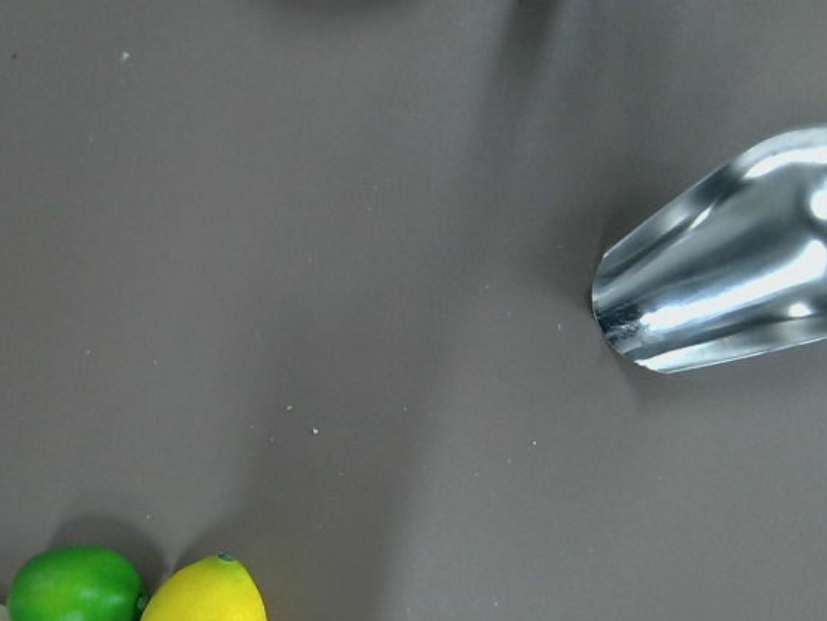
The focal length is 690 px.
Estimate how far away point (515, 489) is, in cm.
36.6
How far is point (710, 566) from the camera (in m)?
0.352
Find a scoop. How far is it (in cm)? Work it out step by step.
Pixel: (725, 278)
Edge pixels: (704, 179), (746, 357)
Size in pixels = sqrt((746 - 704)^2 + (357 - 179)^2) = 183 px
Real size ≈ 9.1 cm
Distance from the camera = focal length * real size / size in pixels = 690 * 9.1 / 183 = 34.3 cm
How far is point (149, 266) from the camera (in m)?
0.397
